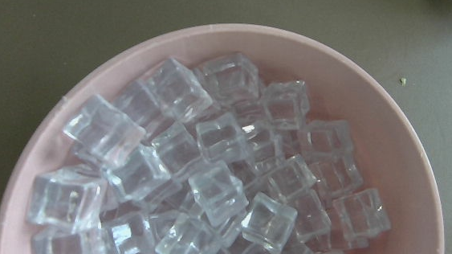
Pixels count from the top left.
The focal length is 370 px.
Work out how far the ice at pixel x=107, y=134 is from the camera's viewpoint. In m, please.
Somewhere near 0.164 m.
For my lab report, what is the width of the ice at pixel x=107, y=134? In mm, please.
I'd put it at 28 mm.
